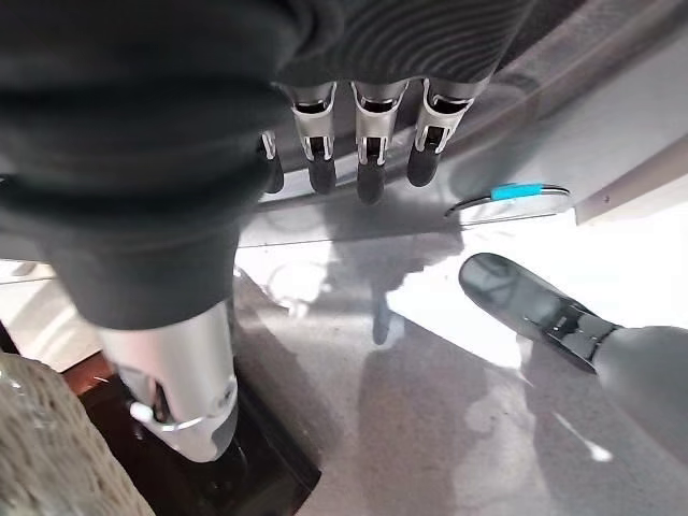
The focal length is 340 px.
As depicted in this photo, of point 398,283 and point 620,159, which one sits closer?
point 620,159

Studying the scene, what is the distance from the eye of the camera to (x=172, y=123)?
0.154 ft

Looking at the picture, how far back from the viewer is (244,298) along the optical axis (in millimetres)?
627

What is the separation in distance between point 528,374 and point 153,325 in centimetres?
51.4

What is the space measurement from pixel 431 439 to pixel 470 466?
0.060m

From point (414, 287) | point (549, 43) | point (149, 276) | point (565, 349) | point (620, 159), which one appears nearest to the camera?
point (149, 276)

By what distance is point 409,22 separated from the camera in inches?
2.45

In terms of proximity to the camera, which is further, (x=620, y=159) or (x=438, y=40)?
(x=620, y=159)

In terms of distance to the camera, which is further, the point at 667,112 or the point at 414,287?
the point at 414,287

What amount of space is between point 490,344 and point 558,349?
0.288 feet

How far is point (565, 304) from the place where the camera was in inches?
16.03

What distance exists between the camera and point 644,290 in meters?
0.422

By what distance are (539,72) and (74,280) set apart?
0.612 ft

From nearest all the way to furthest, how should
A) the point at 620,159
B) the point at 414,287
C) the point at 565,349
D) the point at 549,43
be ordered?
the point at 549,43 < the point at 620,159 < the point at 565,349 < the point at 414,287

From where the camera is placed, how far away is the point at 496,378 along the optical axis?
47.7 cm

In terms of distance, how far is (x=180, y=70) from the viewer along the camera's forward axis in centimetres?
4.4

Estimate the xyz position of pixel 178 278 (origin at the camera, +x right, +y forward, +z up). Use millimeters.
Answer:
(-29, 66, -1)

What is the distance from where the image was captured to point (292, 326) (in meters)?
0.589

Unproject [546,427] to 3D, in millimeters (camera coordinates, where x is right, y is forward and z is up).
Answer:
(290, 452, -203)

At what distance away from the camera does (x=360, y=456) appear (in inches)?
21.13

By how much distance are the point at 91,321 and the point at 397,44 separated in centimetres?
8.3

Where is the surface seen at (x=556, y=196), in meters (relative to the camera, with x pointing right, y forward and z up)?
(0.235, 0.351, 0.080)

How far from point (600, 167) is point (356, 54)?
11.04 inches
